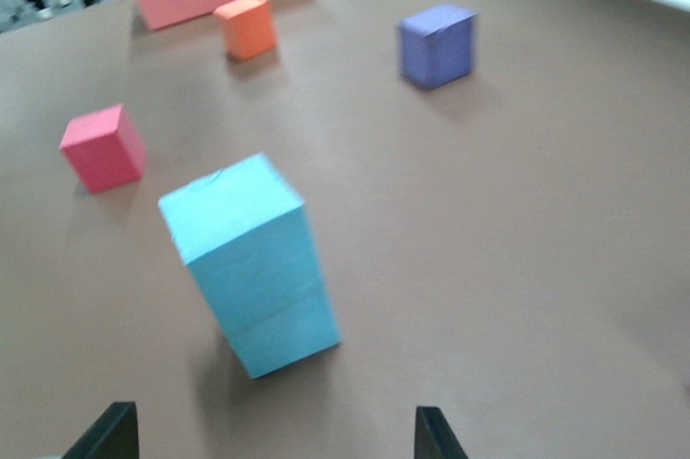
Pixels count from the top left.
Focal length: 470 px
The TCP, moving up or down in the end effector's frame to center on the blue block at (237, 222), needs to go 62 mm up.
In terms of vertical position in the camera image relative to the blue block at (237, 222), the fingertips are further down.
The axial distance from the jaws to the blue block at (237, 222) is 70 mm.
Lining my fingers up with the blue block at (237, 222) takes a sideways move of 24 mm to the left.
